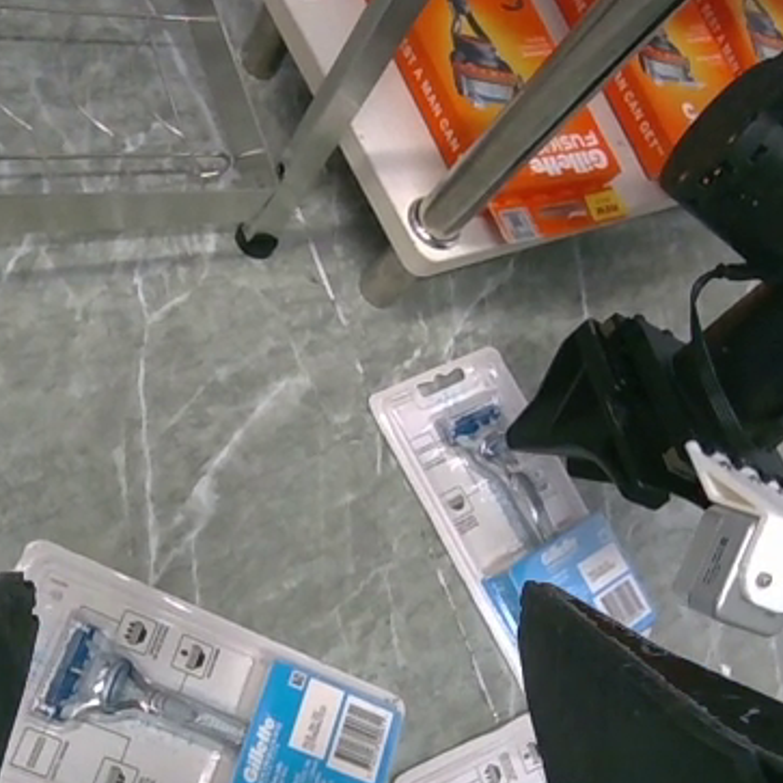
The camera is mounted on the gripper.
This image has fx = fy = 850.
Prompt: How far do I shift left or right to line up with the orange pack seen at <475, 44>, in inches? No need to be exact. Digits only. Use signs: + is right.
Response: 4

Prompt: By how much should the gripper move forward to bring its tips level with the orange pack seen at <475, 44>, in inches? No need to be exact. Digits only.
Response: 16

